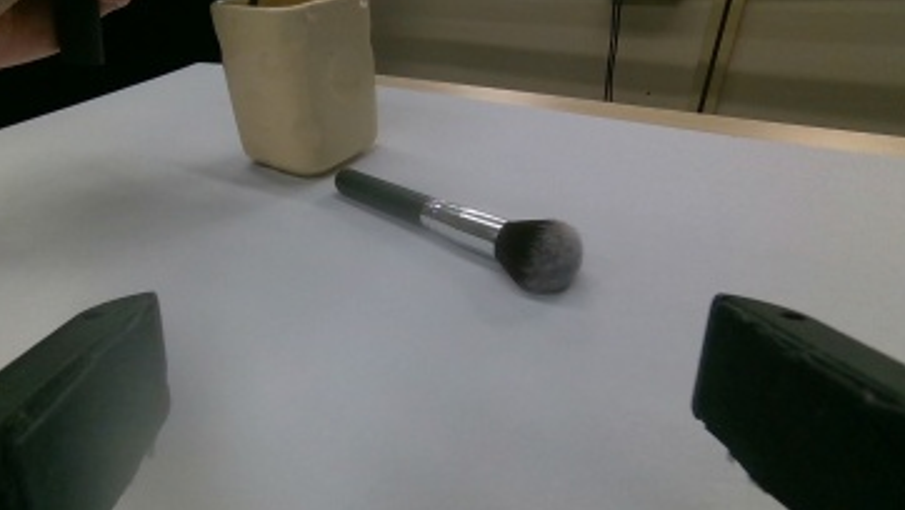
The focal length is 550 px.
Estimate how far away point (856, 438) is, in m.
0.062
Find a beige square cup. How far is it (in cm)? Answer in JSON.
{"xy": [296, 46], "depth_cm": 31.7}
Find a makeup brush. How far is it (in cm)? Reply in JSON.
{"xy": [536, 246], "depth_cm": 24.3}
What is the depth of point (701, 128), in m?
0.440
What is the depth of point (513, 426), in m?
0.191
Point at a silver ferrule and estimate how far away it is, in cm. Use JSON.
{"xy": [463, 223], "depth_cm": 27.7}
